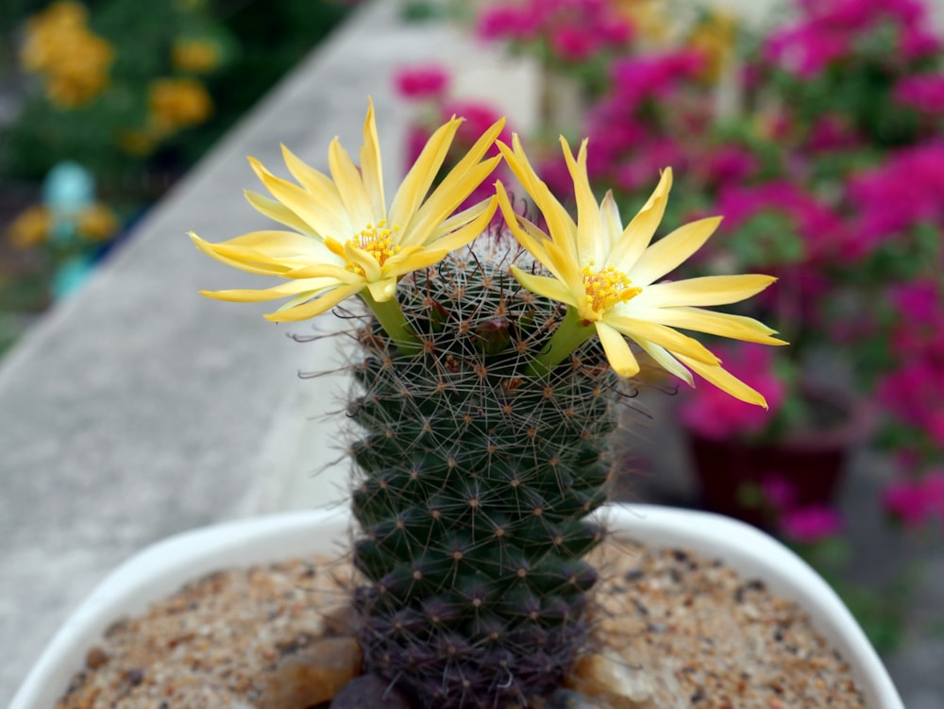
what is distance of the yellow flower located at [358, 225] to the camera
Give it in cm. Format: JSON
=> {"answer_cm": 20.5}
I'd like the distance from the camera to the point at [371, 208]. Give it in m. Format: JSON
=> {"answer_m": 0.206}
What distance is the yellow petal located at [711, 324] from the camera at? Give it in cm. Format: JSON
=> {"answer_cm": 19.4}
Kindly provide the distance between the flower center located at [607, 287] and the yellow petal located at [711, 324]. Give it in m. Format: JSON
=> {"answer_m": 0.014}
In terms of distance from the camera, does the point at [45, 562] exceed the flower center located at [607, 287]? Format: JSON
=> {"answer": true}
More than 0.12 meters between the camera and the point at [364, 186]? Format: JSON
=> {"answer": true}
